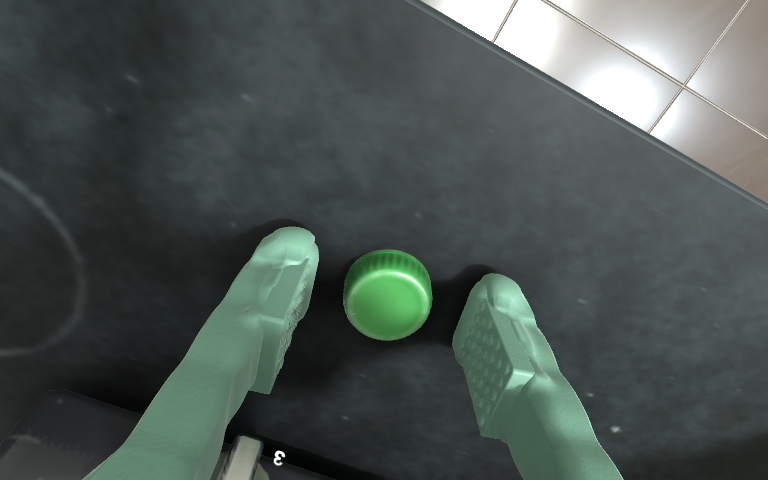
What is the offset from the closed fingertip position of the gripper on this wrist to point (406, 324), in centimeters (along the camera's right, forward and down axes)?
(0.5, -0.1, 0.8)

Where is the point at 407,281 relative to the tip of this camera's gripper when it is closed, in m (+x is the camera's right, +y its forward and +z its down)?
(0.005, -0.008, -0.005)

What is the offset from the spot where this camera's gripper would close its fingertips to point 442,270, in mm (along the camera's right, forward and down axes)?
(17, 3, -8)

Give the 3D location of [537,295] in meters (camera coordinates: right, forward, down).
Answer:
(0.049, 0.142, 0.018)

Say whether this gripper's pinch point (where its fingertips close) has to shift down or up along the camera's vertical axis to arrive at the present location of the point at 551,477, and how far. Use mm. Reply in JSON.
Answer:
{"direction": "down", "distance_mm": 28}

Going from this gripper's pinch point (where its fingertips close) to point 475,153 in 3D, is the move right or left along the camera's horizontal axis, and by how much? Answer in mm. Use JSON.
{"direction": "right", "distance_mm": 24}

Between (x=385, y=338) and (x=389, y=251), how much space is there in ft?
0.087

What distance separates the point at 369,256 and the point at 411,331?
0.026 m

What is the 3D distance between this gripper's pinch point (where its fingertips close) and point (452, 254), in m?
0.023

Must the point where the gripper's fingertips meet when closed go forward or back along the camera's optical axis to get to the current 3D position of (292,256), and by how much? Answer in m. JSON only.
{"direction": "back", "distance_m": 0.019}

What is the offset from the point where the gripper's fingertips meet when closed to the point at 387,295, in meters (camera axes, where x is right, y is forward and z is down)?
(0.000, -0.006, -0.001)

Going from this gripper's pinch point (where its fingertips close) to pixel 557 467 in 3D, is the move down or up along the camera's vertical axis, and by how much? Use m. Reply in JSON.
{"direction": "down", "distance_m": 0.026}

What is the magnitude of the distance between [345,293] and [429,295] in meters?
0.025

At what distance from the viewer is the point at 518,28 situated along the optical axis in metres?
0.887

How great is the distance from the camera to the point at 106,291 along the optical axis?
0.141m

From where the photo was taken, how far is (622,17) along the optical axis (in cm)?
87.9

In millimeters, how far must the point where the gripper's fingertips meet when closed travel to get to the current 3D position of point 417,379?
40

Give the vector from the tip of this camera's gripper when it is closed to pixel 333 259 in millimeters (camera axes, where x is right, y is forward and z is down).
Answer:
(-17, 1, -11)

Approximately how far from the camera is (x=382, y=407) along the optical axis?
0.162 metres

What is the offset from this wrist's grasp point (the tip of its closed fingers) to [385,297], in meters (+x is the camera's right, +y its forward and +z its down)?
(-0.001, -0.005, 0.000)
